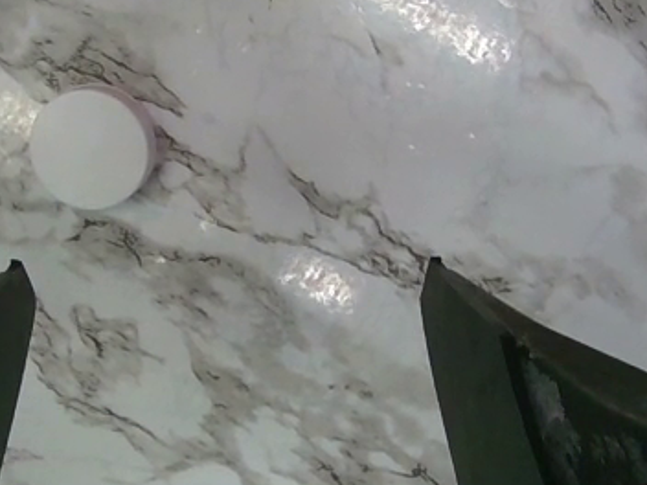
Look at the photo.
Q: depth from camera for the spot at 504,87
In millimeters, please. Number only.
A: 229
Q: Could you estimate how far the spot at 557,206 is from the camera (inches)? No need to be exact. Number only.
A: 9
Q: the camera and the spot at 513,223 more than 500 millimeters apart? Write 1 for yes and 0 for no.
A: 0
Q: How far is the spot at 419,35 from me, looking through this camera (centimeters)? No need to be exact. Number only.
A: 22
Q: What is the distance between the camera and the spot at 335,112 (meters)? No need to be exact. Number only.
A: 0.23
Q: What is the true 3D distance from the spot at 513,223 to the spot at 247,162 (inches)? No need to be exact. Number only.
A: 4
